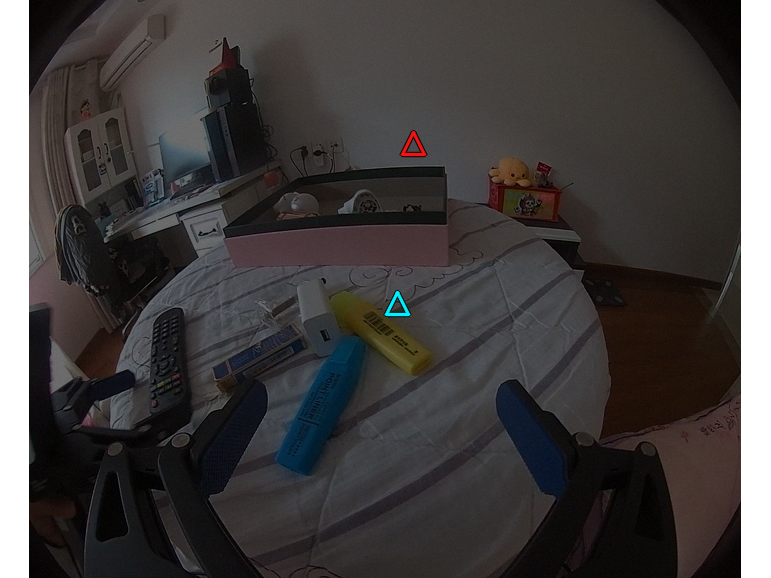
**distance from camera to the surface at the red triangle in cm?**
117.3 centimeters.

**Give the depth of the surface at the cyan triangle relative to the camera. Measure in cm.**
23.8 centimeters.

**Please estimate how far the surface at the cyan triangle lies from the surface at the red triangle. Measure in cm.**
123.2 centimeters.

